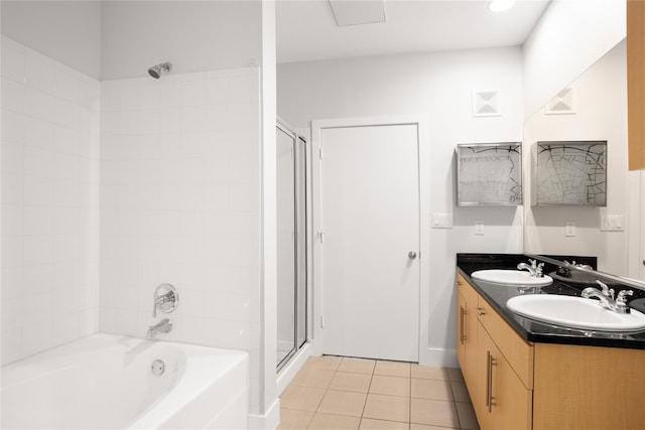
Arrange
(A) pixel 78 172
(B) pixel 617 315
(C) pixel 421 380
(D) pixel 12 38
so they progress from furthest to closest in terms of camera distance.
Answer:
1. (C) pixel 421 380
2. (A) pixel 78 172
3. (D) pixel 12 38
4. (B) pixel 617 315

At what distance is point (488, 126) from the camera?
3012 mm

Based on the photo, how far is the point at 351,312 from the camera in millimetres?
3252

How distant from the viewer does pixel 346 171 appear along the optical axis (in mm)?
3268

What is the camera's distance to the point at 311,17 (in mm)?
2598

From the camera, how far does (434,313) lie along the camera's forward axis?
10.2 ft

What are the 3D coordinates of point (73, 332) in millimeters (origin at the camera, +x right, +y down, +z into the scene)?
(-1398, 661, 2018)

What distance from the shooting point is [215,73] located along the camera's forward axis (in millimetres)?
2020

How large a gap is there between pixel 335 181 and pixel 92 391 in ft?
7.49

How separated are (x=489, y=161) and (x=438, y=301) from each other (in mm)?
1239

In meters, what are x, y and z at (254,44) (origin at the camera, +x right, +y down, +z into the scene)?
(-0.37, -0.93, 1.97)

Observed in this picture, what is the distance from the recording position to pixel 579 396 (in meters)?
1.16

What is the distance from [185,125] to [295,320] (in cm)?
180

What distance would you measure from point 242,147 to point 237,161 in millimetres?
83

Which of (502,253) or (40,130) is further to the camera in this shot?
(502,253)

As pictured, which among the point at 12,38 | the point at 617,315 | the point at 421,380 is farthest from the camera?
the point at 421,380

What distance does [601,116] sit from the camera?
69.0 inches

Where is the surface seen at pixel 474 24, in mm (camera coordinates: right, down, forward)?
(1121, -1408, 2660)

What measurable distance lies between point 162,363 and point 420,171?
7.79 feet

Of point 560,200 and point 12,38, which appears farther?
point 560,200

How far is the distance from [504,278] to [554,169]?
0.77 metres

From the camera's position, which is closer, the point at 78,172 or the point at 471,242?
the point at 78,172

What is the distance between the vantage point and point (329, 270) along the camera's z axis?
330 cm
